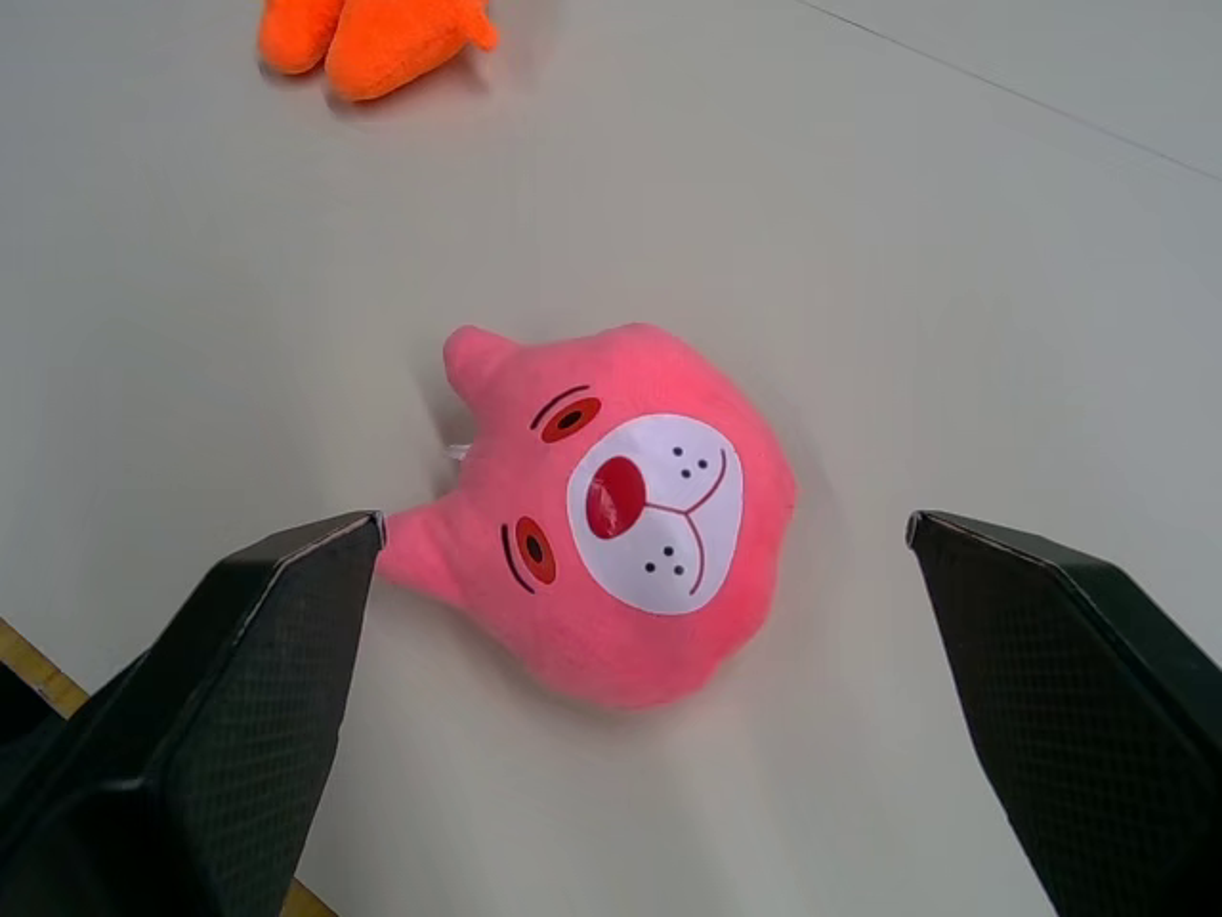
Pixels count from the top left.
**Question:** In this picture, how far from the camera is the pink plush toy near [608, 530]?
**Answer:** 18cm

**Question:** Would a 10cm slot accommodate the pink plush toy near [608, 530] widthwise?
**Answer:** Yes

